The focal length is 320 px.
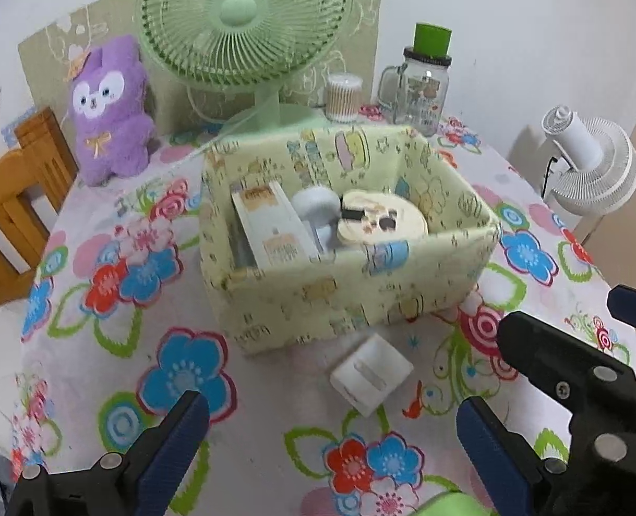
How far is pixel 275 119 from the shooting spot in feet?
1.405

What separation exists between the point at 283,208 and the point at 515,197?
0.334 m

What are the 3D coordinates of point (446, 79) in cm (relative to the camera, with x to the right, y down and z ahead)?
(18.6, -27.7, 40.3)

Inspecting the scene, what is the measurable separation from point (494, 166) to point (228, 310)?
452mm

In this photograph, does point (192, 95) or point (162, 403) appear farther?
point (192, 95)

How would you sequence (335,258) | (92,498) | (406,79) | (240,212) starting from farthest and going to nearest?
(406,79) > (240,212) > (335,258) > (92,498)

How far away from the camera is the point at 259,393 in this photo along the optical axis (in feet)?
0.713

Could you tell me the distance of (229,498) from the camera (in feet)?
0.543

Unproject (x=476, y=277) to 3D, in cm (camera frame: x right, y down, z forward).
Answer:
(12.6, 1.3, 23.3)

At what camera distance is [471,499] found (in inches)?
6.14

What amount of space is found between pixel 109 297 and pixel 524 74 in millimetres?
887

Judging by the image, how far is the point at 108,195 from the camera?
38.6 centimetres

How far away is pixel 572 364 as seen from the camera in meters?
0.063

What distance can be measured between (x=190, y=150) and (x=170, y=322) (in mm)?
300

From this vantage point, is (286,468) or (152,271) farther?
(152,271)

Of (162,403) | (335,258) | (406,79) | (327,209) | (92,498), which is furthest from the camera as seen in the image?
(406,79)

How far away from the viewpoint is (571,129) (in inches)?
19.43

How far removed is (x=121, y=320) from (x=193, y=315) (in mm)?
76

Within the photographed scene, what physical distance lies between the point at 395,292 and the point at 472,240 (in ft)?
0.205

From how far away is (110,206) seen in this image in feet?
1.209

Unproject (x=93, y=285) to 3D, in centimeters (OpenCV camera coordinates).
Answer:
(-24.0, 2.0, 28.2)

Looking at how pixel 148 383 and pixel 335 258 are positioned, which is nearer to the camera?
pixel 335 258

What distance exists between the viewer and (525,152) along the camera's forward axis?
0.754 meters
